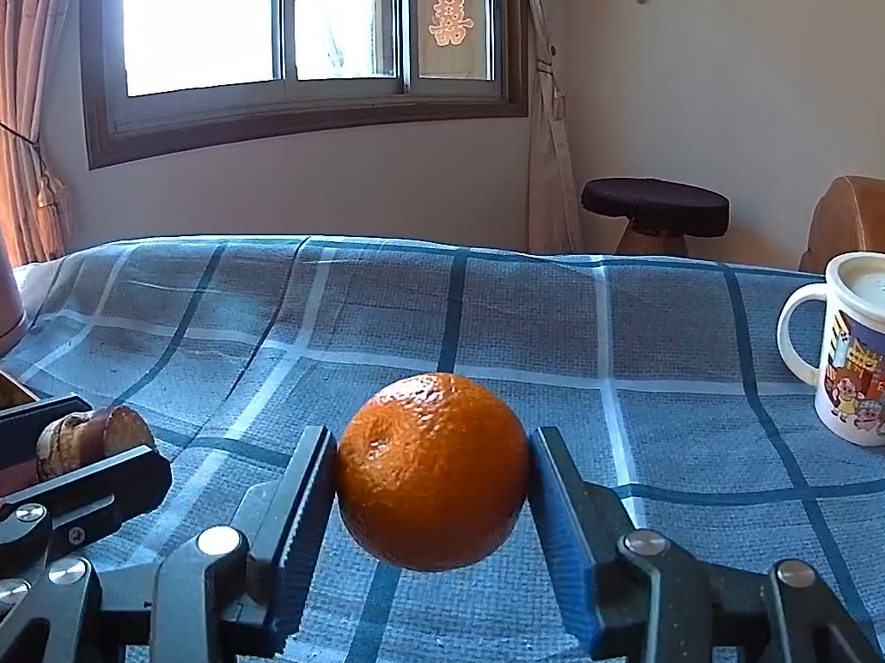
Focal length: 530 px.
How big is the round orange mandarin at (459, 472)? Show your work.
Physical size ≈ 4.2 cm
Edges: (334, 472), (529, 472)
Size in pixels = 529 - 334 = 195 px
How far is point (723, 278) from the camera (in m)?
0.349
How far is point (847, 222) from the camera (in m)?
0.997
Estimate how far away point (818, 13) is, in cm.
148.3
